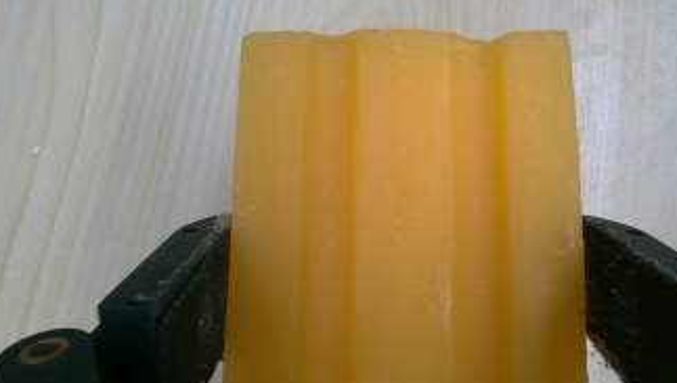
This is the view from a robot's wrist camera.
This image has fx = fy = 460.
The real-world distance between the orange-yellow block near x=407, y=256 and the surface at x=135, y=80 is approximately 16.5 cm.
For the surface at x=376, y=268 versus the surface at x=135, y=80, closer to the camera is the surface at x=376, y=268.
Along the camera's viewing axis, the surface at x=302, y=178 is 8.4 cm out.
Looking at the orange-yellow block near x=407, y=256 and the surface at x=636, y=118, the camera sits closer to the orange-yellow block near x=407, y=256.
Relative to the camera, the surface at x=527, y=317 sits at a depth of 7.6 cm.
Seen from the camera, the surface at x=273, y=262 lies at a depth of 8.1 cm.
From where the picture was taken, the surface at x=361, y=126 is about 8.4 cm away.
